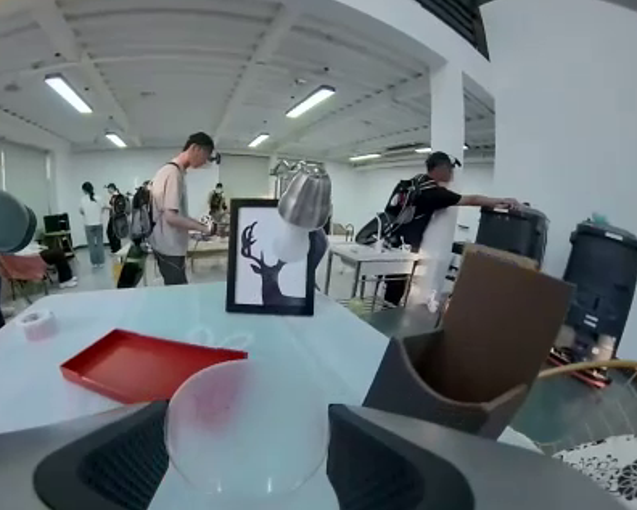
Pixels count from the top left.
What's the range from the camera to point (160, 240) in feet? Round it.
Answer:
4
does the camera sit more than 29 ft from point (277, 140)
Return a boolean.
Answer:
false
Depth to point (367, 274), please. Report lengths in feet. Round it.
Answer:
6
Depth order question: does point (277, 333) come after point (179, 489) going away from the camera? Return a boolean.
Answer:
true
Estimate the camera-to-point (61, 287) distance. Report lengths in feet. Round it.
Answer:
7
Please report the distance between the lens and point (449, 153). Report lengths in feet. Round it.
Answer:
7
